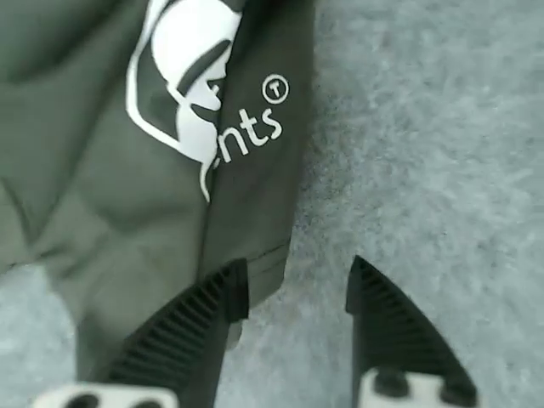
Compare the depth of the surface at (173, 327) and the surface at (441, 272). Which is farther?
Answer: the surface at (441, 272)
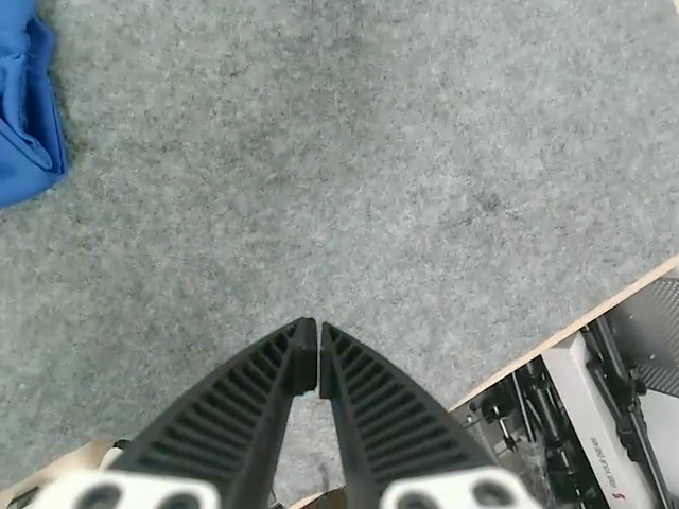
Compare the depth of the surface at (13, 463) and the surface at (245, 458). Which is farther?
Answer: the surface at (13, 463)
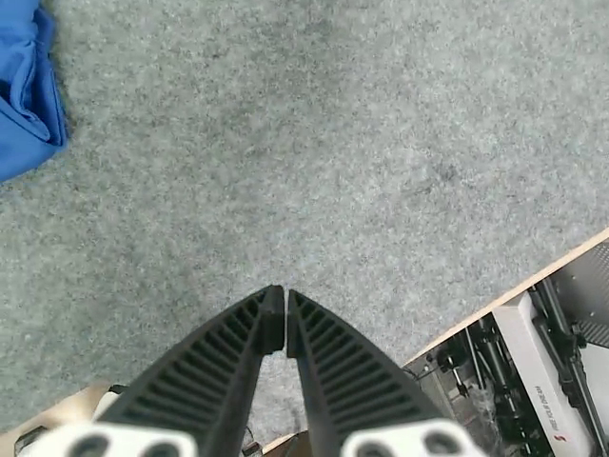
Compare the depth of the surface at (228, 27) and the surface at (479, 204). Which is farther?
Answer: the surface at (479, 204)
